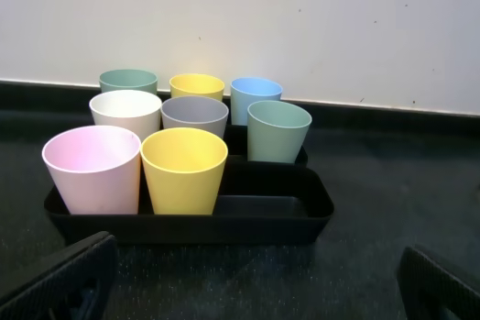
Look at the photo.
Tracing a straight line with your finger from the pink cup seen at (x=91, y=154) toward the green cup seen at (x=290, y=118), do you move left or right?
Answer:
right
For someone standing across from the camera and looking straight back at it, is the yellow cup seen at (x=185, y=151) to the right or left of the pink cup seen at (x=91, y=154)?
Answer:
left
